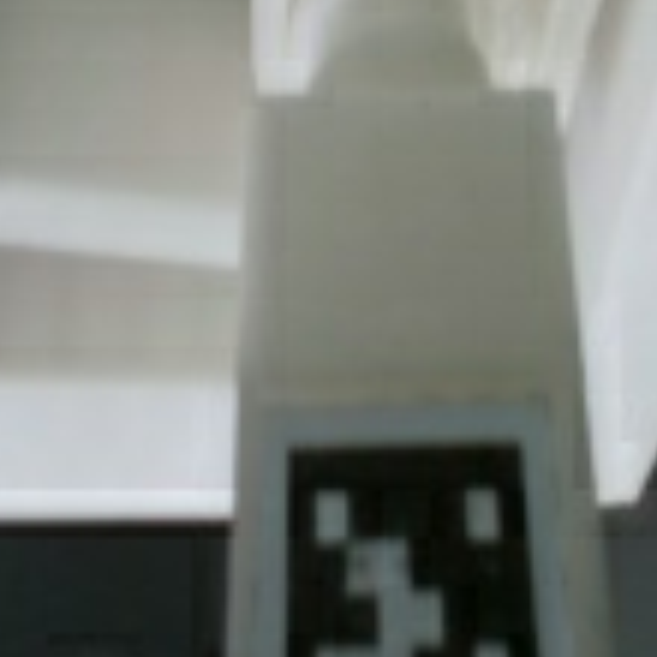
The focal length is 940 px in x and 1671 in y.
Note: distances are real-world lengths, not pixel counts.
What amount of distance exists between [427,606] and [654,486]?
0.161m

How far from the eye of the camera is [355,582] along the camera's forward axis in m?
0.073

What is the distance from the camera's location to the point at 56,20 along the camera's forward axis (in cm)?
13.9

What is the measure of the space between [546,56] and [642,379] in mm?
41

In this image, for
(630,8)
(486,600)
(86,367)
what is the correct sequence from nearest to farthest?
(486,600) → (630,8) → (86,367)

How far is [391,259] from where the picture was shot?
0.081 meters

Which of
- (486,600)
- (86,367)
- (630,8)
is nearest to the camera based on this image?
(486,600)

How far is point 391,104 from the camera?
0.086 m

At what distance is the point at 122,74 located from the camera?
0.138 m

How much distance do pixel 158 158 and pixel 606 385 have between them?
0.072 m

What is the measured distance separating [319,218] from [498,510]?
0.069 feet

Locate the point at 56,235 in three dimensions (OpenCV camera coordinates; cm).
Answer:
(-3.8, -0.7, 13.1)

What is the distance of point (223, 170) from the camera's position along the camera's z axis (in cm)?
13.6

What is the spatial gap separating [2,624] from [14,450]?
84mm

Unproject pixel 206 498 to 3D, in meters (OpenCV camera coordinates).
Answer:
(-0.020, 0.016, 0.156)

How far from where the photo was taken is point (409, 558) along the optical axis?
0.074 metres

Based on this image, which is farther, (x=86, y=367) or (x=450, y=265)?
(x=86, y=367)

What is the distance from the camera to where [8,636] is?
22.6cm

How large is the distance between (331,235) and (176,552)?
143mm

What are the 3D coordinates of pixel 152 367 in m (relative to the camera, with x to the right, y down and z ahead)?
(-0.027, 0.003, 0.143)

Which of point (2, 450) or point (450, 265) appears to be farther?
point (2, 450)

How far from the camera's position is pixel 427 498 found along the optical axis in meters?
0.075
